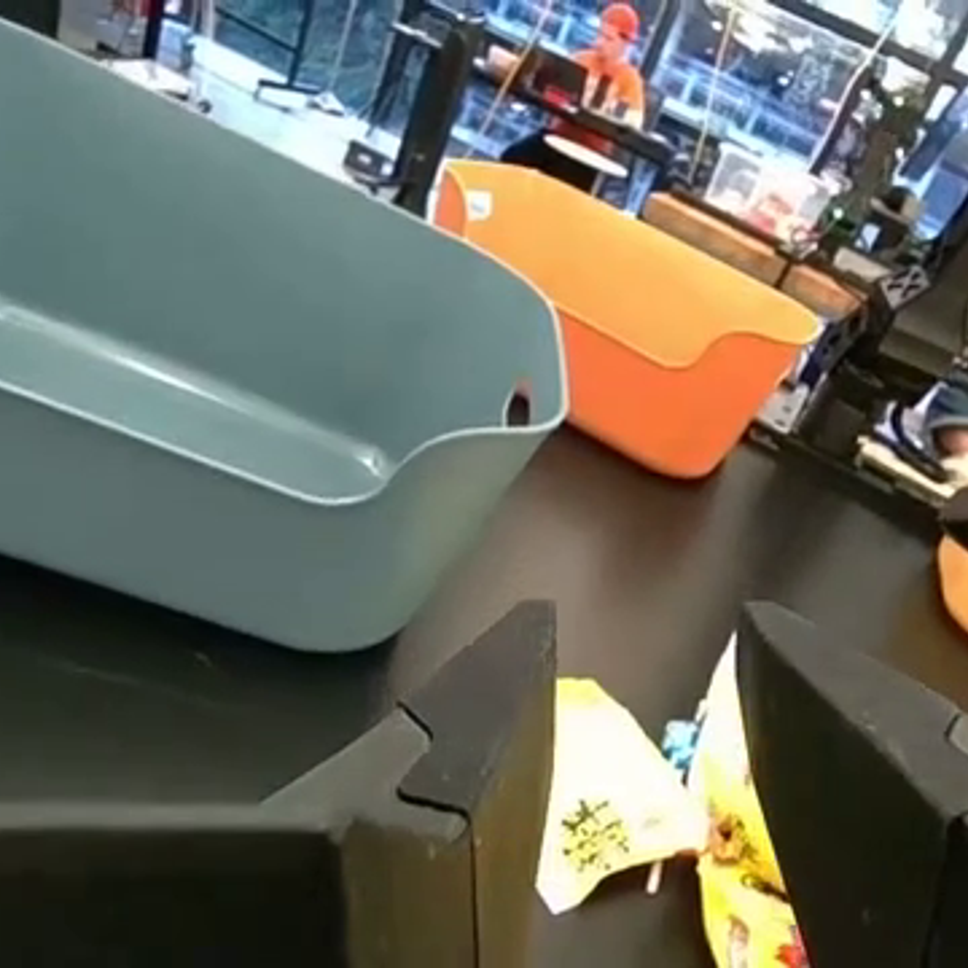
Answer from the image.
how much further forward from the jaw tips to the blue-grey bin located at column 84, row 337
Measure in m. 0.310 metres
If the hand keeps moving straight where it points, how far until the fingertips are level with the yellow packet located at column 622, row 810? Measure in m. 0.143 metres
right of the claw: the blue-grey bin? No
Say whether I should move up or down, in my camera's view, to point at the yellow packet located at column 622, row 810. Down
